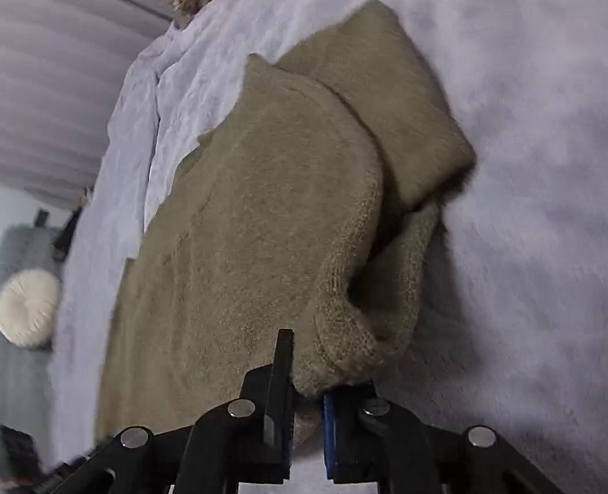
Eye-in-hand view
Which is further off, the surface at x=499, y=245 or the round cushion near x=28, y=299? The round cushion near x=28, y=299.
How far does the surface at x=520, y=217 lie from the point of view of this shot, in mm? 89 mm.
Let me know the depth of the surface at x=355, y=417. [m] 0.078 m.
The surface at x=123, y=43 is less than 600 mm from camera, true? No.
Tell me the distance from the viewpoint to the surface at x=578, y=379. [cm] 6.3 cm.
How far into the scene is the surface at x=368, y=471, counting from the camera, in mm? 65 mm.
